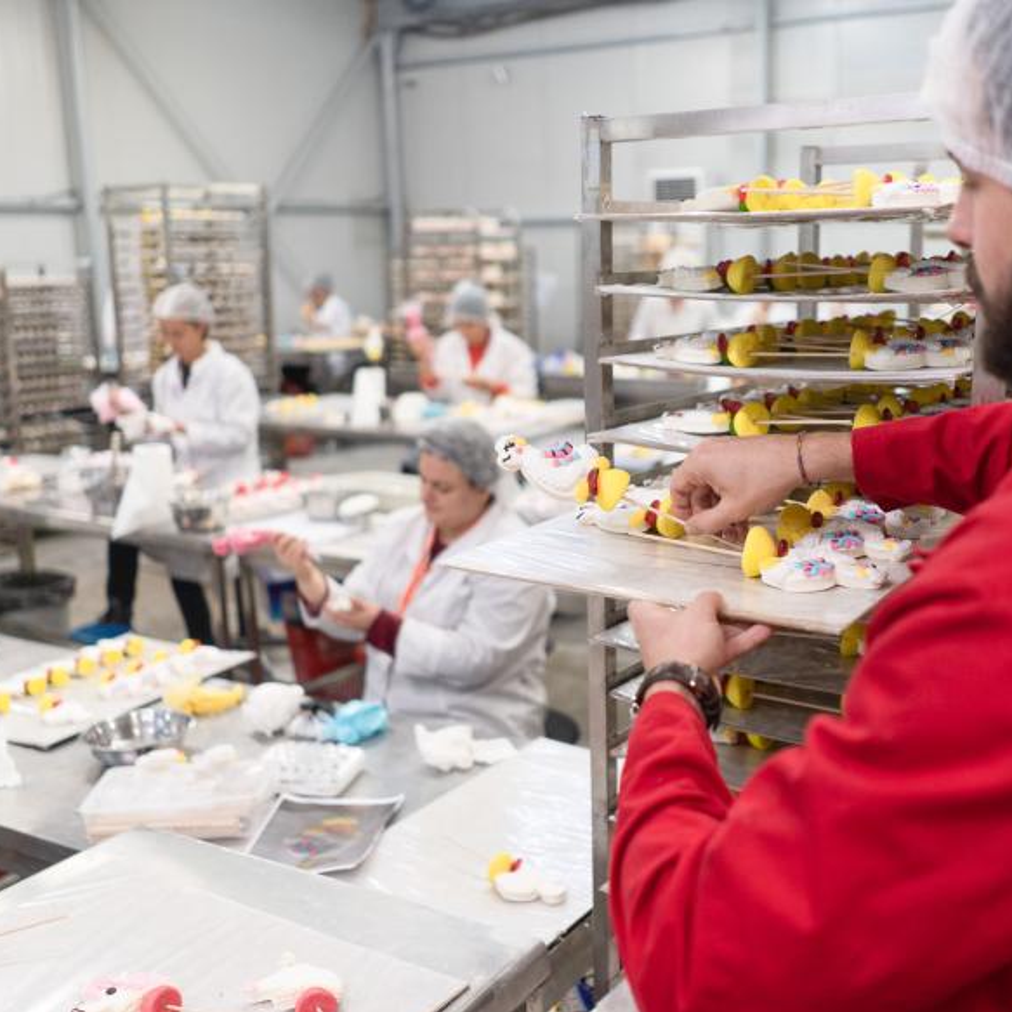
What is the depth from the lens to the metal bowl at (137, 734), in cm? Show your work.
Opposite edges: (90, 750), (191, 718)
Actual span parallel to the image plane ≈ 23.8 cm
Apparent span = sqrt((191 - 90)^2 + (750 - 718)^2) = 106 px
Focal length ≈ 1230 px
Depth = focal length * actual span / apparent span = 1230 * 23.8 / 106 = 276.2 cm
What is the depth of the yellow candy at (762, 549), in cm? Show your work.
Opposite edges: (758, 525), (758, 579)
Actual span parallel to the image plane ≈ 6.8 cm
Apparent span = 579 - 525 = 54 px
Depth = focal length * actual span / apparent span = 1230 * 6.8 / 54 = 154.9 cm
